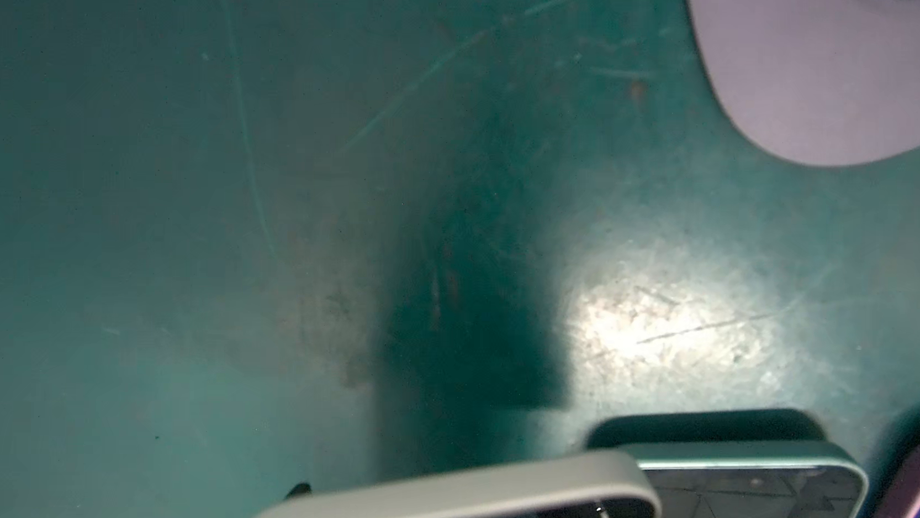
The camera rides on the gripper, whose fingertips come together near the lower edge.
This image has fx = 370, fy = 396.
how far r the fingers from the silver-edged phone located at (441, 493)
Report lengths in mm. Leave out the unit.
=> 43
